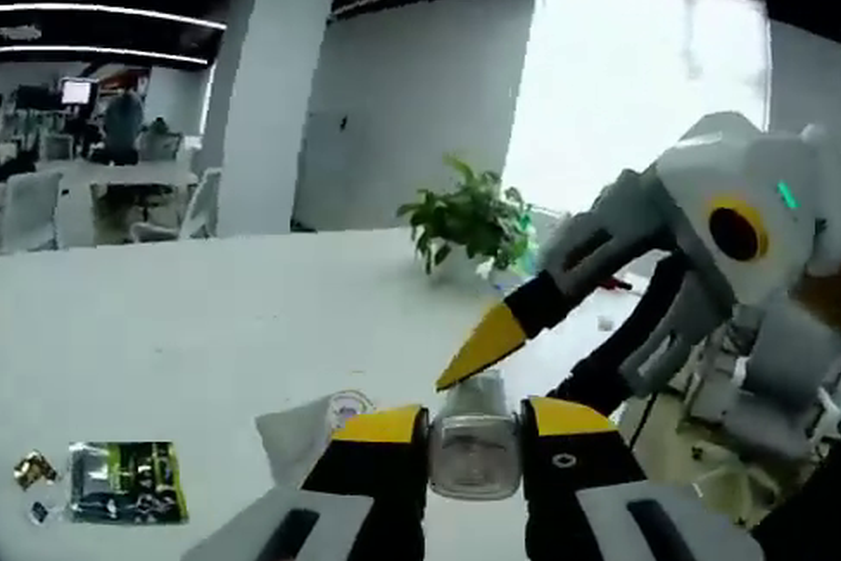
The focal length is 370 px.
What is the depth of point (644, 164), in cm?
221.5
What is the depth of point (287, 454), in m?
0.201
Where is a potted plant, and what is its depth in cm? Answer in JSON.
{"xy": [477, 218], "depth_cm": 104.0}
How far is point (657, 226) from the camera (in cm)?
14.6
